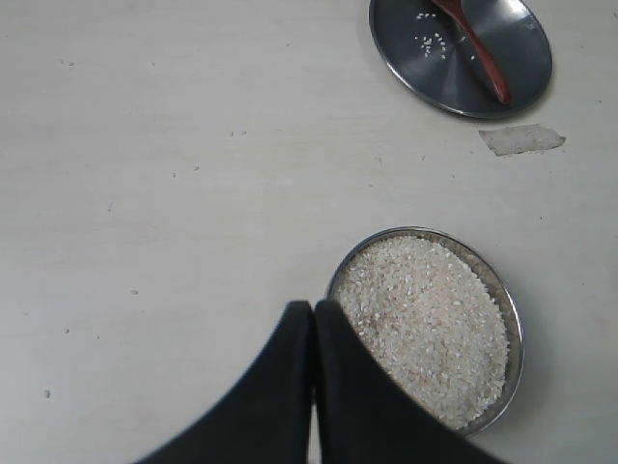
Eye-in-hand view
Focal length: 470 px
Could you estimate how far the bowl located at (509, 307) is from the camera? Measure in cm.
34.4 cm
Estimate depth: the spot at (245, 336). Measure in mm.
356 mm
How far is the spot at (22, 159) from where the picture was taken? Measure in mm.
378 mm
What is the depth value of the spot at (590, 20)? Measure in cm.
57.0 cm
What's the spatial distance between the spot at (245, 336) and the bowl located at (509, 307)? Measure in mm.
193 mm
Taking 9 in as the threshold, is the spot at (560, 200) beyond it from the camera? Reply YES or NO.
YES
